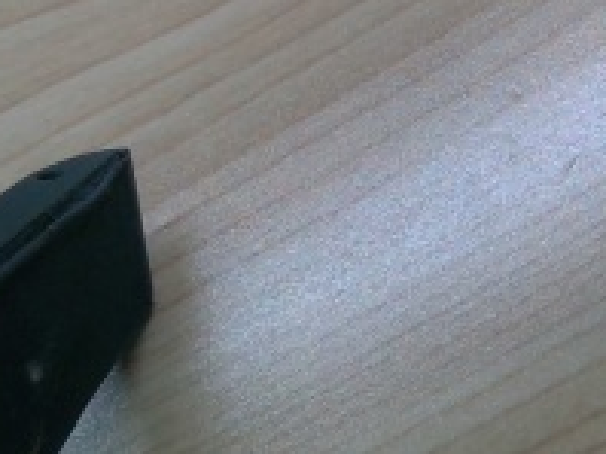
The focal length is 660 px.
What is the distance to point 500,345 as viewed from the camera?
96mm

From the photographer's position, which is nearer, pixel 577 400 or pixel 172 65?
pixel 577 400

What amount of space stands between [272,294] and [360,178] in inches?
0.90

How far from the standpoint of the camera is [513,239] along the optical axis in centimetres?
10.0

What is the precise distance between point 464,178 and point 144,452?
6.2cm

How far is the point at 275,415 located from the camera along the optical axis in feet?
0.32

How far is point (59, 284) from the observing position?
0.07 metres

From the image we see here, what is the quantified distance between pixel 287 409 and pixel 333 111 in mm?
48

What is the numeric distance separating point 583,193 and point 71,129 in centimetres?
8.5

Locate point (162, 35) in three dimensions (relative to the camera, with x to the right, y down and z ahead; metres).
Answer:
(-0.024, -0.034, 0.120)

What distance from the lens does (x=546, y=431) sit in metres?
0.09

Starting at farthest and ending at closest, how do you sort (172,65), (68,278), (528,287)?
(172,65) > (528,287) > (68,278)

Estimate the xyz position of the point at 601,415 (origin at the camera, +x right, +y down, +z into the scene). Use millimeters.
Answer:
(43, 27, 91)

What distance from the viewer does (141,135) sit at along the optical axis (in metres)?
0.12

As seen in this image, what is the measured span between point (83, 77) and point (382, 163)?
5.4 cm

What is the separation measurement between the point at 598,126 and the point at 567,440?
0.05 m

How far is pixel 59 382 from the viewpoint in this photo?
76 mm

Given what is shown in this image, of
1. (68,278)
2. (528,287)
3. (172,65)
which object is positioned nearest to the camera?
(68,278)

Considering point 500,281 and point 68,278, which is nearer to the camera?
point 68,278

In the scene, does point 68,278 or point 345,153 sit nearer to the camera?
point 68,278

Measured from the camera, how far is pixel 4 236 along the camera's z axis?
0.232 feet

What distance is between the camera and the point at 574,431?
9.1 centimetres

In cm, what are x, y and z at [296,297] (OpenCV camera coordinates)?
(0.0, 1.0, 10.2)
